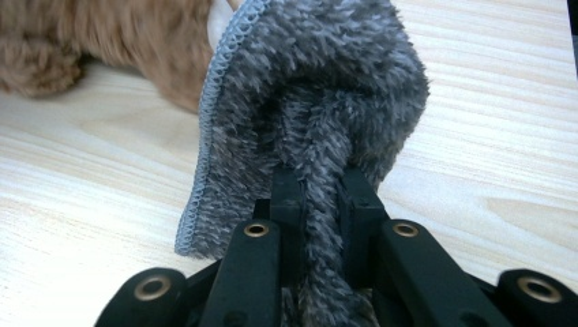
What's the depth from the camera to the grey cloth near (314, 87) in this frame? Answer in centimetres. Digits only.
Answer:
8.2
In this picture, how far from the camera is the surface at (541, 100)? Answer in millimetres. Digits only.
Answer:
186
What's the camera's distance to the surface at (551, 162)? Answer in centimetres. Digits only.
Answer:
17.0
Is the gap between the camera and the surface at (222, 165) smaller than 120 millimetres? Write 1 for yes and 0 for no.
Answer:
1
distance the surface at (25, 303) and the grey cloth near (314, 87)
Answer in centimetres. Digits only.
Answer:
17.6
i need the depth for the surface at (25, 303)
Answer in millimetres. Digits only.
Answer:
146
